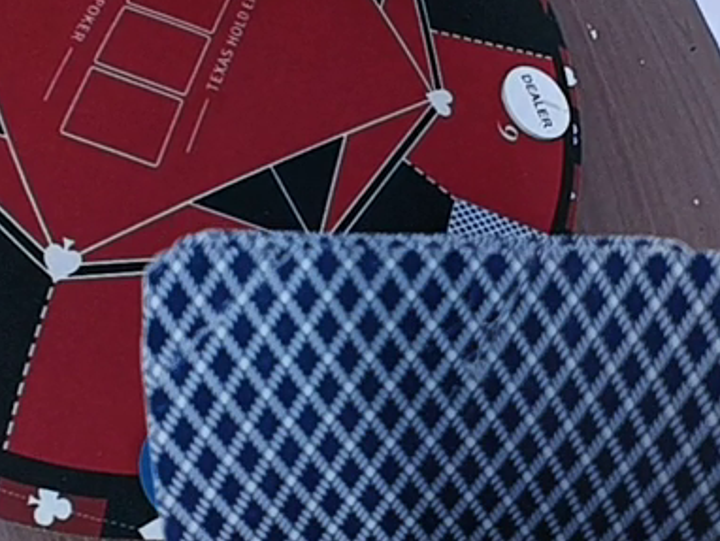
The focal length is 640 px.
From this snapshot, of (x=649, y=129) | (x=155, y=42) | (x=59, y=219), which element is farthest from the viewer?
(x=649, y=129)

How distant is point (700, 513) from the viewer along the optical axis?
5.1cm

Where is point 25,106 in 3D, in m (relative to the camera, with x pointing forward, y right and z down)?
(0.241, -0.143, -0.068)

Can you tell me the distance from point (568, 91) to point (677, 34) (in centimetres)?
17.5

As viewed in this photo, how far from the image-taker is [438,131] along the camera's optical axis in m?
0.320

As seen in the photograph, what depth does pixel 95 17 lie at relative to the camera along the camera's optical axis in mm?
262

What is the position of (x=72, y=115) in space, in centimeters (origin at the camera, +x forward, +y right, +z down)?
(24.9, -12.3, -6.4)

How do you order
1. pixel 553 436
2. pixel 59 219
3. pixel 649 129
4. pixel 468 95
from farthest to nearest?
1. pixel 649 129
2. pixel 468 95
3. pixel 59 219
4. pixel 553 436

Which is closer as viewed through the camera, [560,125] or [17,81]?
[17,81]

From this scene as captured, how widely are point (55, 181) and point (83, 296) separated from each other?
0.049m

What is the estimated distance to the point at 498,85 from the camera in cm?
34.7

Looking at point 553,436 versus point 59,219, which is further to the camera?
point 59,219

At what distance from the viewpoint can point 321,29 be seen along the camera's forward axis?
1.015 feet

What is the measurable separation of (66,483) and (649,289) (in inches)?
8.76

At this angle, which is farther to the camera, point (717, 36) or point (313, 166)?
point (717, 36)

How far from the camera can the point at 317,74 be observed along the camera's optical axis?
301mm

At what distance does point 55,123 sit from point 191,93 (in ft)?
0.205

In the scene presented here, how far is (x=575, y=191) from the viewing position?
34.9cm

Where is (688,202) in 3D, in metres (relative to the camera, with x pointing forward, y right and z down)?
(0.396, 0.224, -0.046)

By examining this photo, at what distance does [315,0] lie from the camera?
1.026 ft

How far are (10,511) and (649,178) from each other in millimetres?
395

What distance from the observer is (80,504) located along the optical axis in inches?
8.34

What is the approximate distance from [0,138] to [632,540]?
26.3 cm
